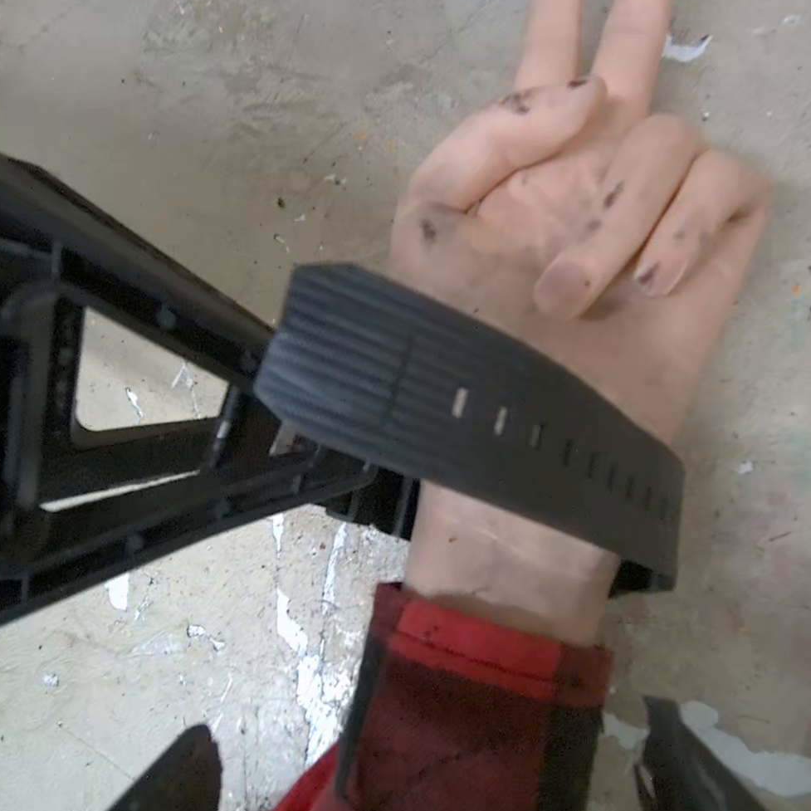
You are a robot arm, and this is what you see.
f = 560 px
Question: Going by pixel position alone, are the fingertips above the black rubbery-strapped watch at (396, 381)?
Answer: No.

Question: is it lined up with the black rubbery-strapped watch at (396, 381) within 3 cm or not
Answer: No.

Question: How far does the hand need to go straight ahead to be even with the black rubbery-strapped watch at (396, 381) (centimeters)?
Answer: 1.1

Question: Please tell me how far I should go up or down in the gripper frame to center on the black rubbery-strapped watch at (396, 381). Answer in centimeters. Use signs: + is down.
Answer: -5.9

